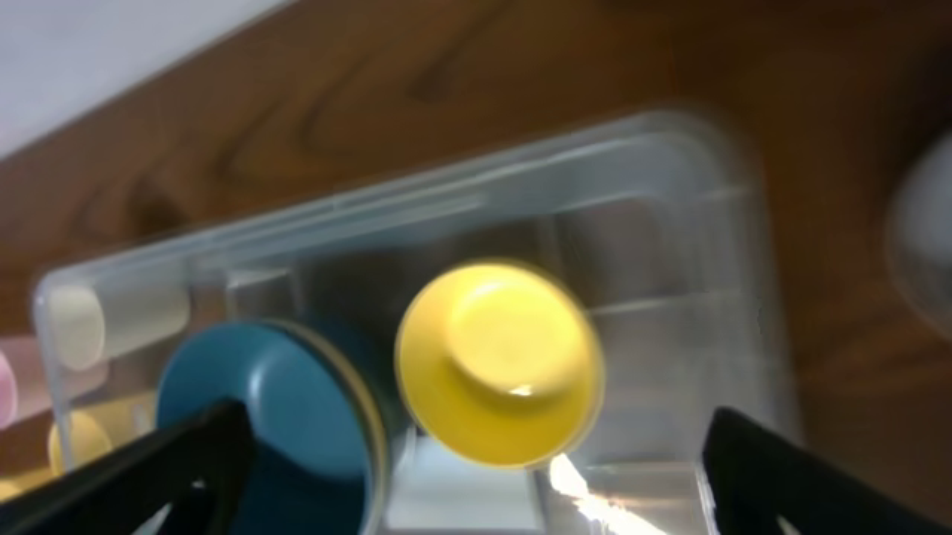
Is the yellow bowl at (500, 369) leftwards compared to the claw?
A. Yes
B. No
B.
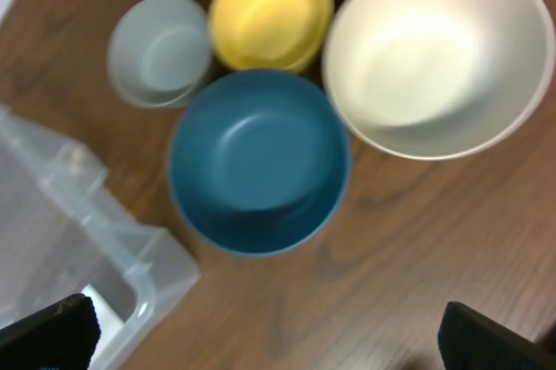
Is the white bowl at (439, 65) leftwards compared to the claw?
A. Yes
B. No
B.
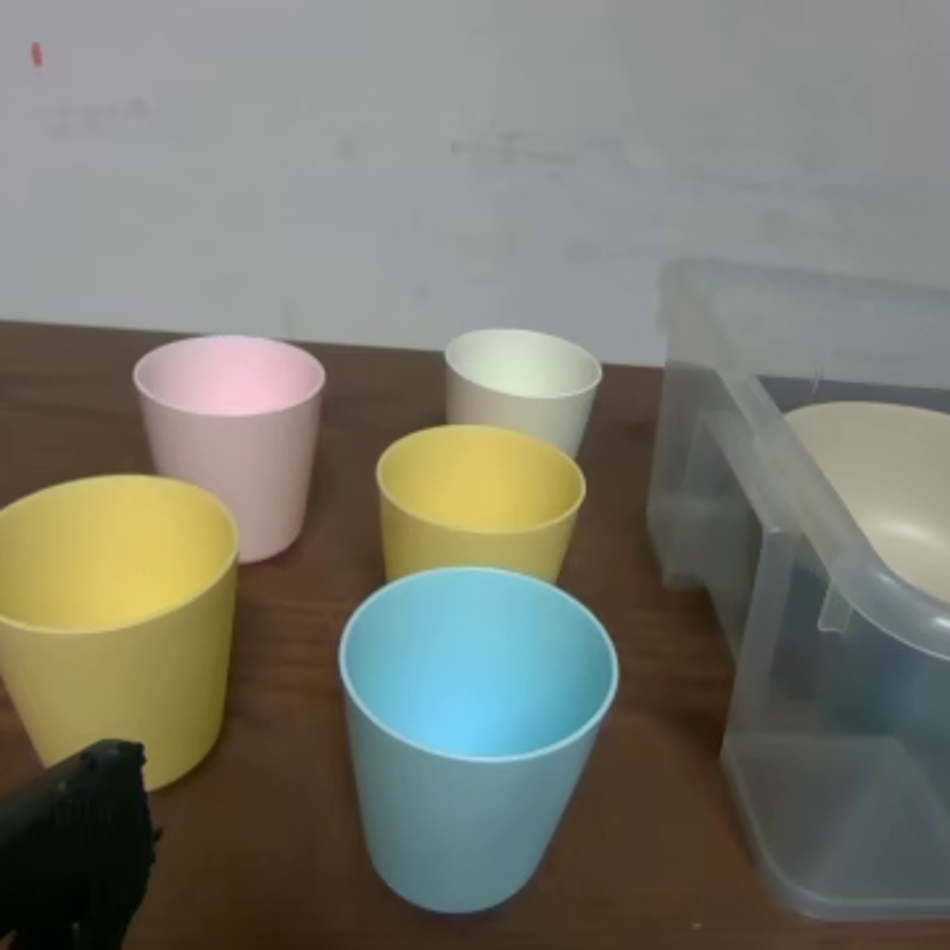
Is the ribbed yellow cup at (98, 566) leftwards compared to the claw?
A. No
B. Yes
B.
